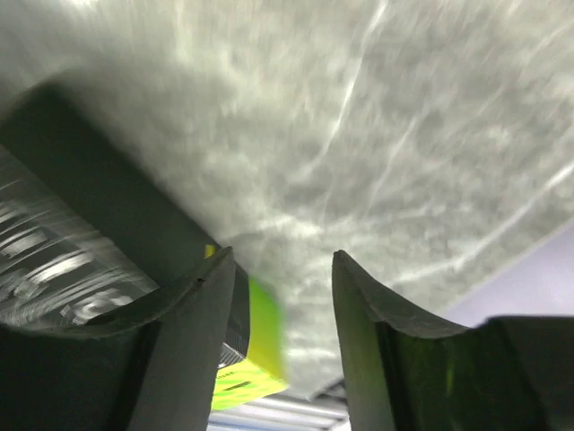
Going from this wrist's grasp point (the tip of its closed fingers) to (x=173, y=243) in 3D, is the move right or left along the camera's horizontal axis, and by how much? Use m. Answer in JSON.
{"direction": "left", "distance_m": 0.051}

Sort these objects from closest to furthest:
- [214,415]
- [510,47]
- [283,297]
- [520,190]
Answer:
[510,47] → [520,190] → [283,297] → [214,415]

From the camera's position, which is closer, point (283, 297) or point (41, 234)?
point (41, 234)

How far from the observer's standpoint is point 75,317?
0.470ft

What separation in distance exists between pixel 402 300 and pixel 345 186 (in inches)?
3.63

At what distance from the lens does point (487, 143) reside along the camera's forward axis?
16.5 cm

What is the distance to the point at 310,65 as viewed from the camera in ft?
0.45

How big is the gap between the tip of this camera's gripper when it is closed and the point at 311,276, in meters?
0.08

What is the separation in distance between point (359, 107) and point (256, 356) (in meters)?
0.13

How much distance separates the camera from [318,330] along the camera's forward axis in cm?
26.4

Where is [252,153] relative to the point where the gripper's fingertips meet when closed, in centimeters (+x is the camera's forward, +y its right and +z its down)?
(1.1, -1.4, -4.6)

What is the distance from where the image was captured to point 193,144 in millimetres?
155

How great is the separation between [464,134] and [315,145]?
0.07 metres

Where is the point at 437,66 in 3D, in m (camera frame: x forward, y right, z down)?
(0.140, 0.057, -0.059)

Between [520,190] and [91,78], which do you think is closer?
[91,78]

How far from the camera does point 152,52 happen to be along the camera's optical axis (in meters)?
0.13

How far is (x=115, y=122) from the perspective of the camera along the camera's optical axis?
0.479 feet

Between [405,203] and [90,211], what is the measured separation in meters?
0.15

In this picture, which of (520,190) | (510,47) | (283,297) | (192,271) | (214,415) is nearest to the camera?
(192,271)

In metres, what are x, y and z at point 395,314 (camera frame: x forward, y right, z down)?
(0.080, 0.023, 0.023)

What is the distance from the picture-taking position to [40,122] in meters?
0.13

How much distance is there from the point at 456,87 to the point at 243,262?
0.463 ft

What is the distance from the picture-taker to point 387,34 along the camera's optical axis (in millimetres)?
131

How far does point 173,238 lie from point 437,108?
133 mm

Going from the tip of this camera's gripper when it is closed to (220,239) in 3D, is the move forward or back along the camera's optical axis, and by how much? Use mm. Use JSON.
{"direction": "forward", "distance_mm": 45}

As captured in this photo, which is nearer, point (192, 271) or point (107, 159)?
point (192, 271)

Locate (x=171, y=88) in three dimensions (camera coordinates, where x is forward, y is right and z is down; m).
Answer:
(0.139, -0.048, -0.049)
